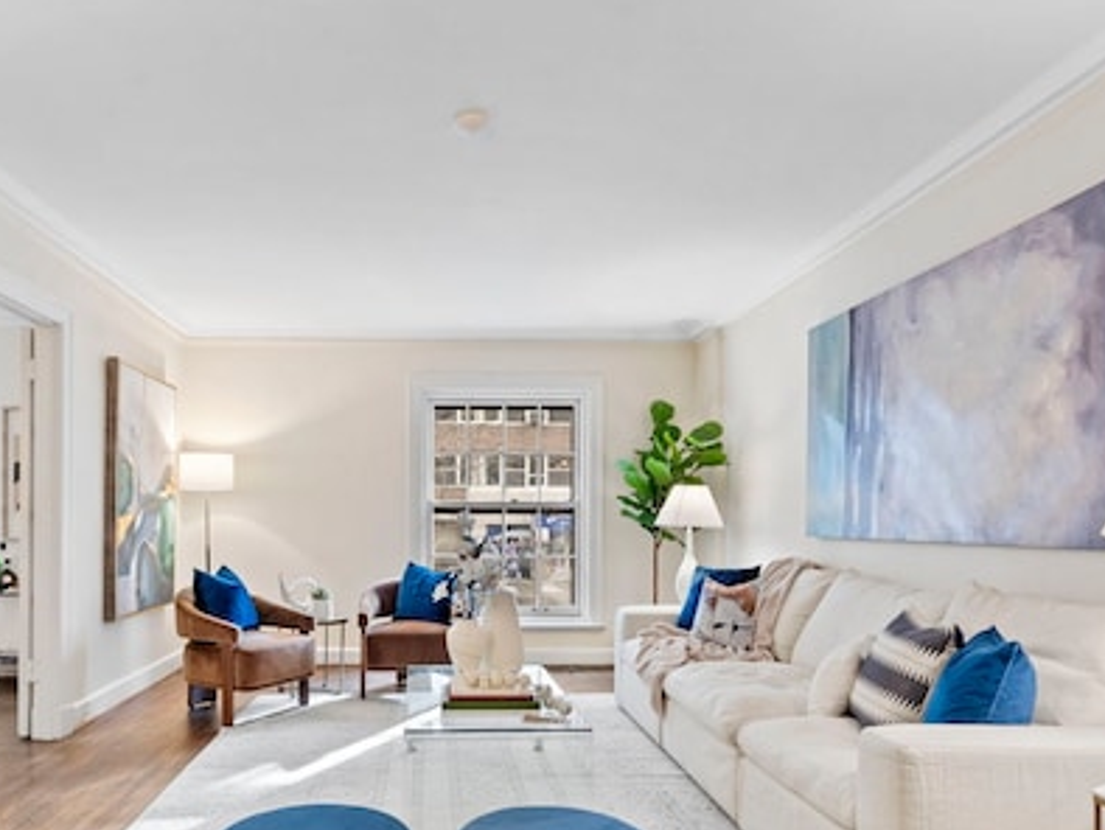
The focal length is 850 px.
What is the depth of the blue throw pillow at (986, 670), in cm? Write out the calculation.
Endpoints: (925, 701), (1037, 701)
True size ≈ 30.4 cm
Apparent size = 1037 − 925 = 112 px
Distance from the camera = focal length × true size / apparent size = 850 × 30.4 / 112 = 230.7 cm
